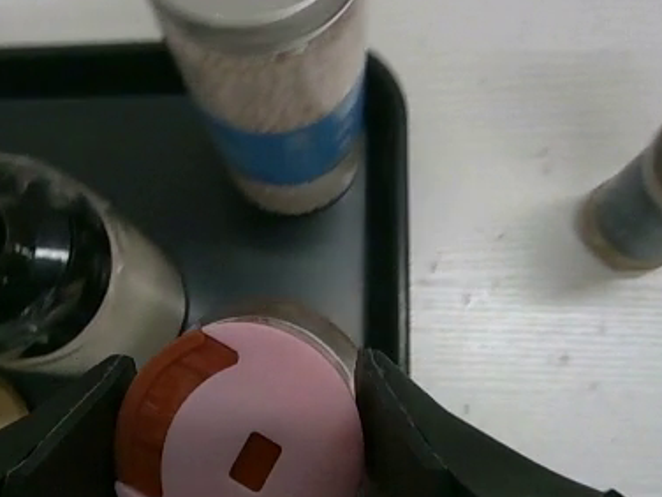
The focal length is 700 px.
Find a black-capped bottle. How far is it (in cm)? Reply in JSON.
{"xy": [22, 265], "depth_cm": 18.7}
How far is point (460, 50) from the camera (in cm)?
30.8
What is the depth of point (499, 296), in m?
0.28
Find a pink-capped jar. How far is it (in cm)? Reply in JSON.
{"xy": [240, 439], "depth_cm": 12.4}
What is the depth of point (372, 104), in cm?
29.3
